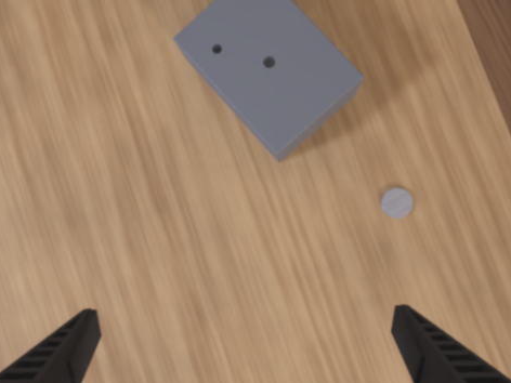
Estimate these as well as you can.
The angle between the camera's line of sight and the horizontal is 83°.
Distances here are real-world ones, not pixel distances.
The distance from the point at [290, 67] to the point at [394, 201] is 4in.
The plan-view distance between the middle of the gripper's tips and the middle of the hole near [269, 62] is 5in.
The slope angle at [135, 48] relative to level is 0°.
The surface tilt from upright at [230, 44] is 90°.
